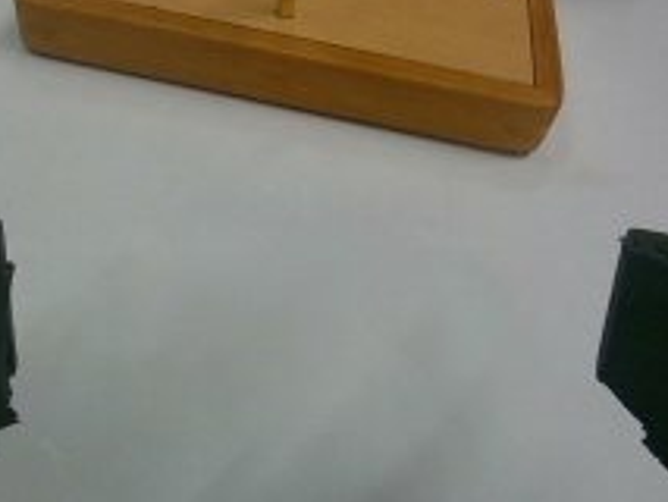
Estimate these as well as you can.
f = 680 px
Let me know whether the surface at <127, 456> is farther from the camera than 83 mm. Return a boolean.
true
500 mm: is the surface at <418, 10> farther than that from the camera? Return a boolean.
false
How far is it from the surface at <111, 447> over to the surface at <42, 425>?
16 mm
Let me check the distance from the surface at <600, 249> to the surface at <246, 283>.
100 mm
